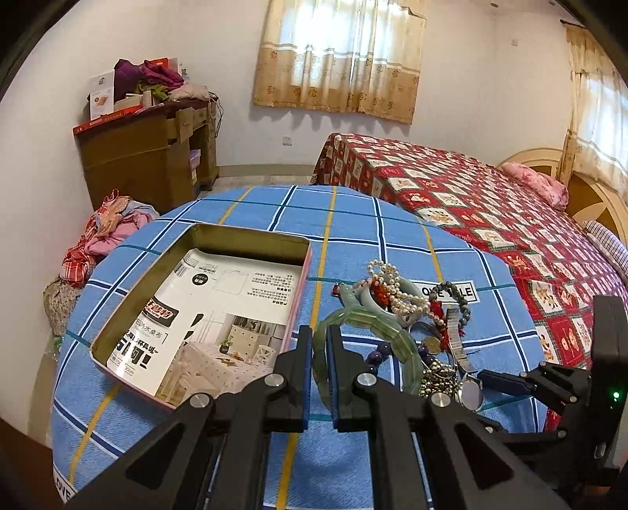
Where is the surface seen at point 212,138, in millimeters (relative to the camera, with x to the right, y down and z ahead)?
(-863, -1090, 1644)

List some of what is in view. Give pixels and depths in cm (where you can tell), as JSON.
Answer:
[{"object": "printed card", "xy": [219, 314], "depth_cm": 21.8}, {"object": "cloth", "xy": [353, 220], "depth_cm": 36.7}, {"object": "green bangle", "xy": [397, 341]}, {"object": "open tin", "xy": [251, 237], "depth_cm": 26.1}]

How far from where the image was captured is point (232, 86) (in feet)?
5.01

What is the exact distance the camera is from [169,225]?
31.1cm

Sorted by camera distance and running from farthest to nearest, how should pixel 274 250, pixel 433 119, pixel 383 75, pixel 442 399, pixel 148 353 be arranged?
pixel 433 119
pixel 383 75
pixel 274 250
pixel 148 353
pixel 442 399

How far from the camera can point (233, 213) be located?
0.35m

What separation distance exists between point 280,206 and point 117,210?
3.227 feet

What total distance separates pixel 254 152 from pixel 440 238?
2116mm

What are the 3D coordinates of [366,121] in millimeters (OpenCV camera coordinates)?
(468, -1414, 1949)

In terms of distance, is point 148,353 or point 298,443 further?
point 148,353

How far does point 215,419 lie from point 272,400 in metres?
0.02

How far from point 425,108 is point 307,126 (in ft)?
3.98

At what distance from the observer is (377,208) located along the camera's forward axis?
1.331ft

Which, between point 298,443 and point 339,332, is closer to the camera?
point 339,332

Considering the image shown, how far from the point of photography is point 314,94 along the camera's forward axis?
166.2cm

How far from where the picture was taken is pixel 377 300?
0.825 ft

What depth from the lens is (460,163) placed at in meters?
1.23

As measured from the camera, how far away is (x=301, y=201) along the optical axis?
0.40 meters
